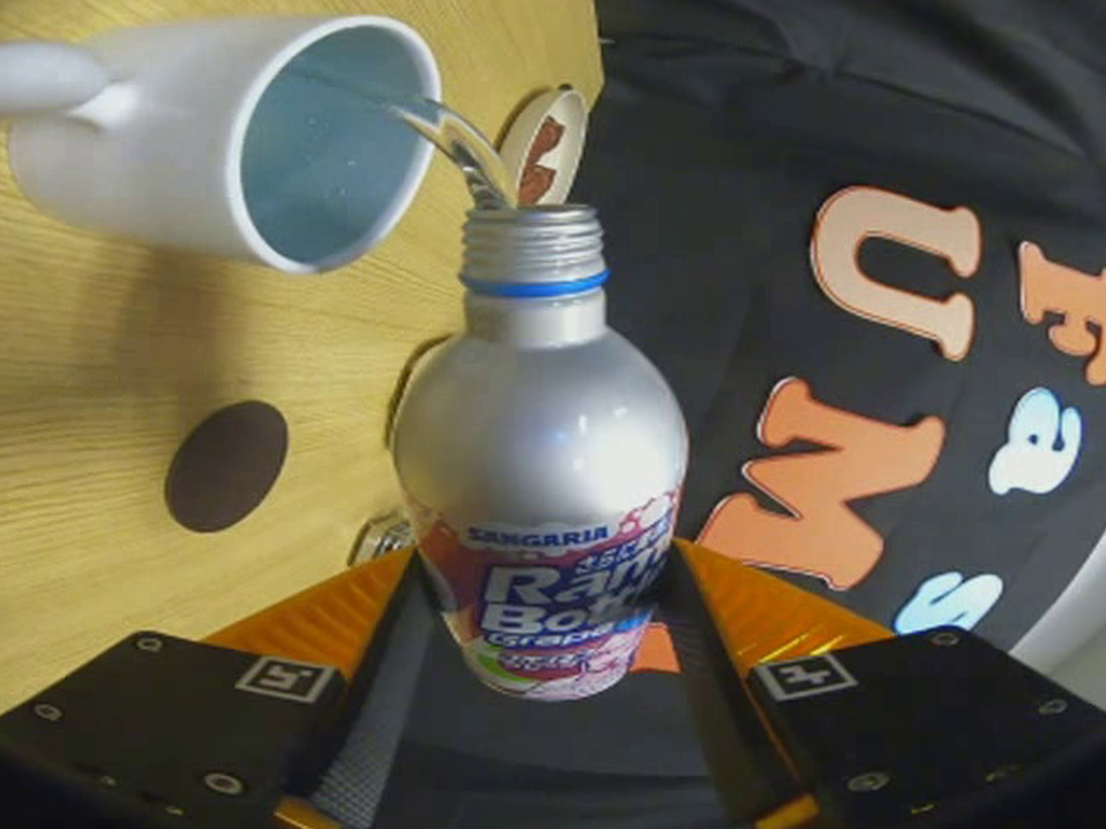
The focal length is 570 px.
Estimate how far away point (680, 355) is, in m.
0.793
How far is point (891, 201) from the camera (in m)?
0.717
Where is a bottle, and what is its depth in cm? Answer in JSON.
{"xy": [537, 424], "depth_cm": 10.2}
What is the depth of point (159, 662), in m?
0.064
